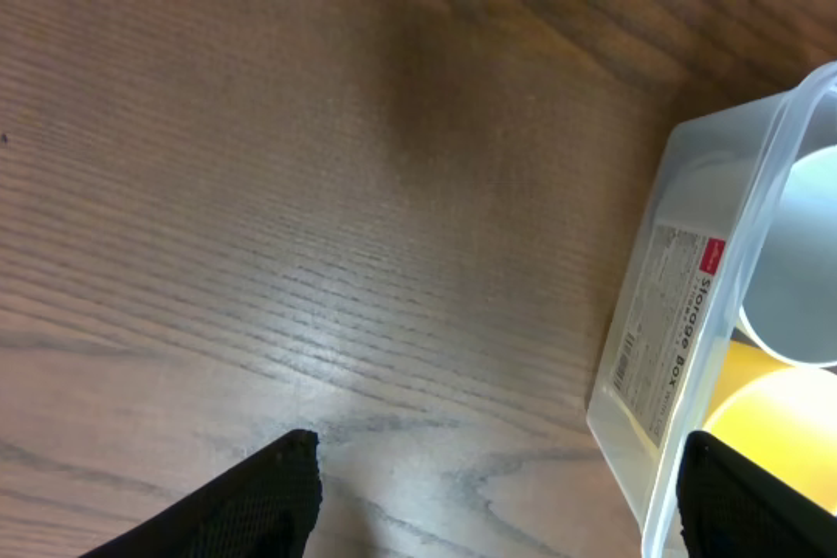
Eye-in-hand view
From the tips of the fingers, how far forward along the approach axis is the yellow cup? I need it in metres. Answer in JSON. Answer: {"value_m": 0.076}
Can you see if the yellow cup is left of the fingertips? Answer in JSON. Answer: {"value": false}
